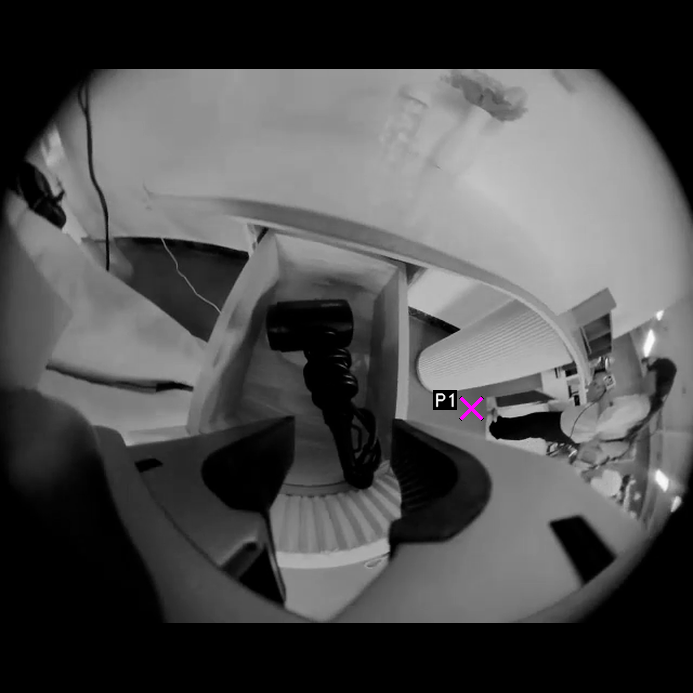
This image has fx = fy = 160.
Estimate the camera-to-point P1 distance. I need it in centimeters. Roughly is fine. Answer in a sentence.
The camera is separated from point P1 by 95 centimeters.

